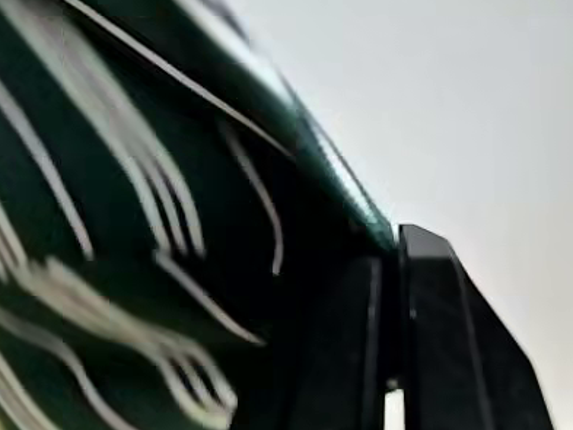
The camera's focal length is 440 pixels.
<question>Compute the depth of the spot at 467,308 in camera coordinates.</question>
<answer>Roughly 0.064 m.</answer>
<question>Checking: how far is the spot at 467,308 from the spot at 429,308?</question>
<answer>Estimated: 0.006 m.</answer>
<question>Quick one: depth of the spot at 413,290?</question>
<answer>Maybe 0.067 m.</answer>
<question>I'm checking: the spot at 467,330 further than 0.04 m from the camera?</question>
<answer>yes</answer>
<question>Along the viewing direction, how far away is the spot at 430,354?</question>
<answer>I'd say 0.058 m.</answer>
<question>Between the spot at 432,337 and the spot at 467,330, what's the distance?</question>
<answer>About 0.005 m apart.</answer>
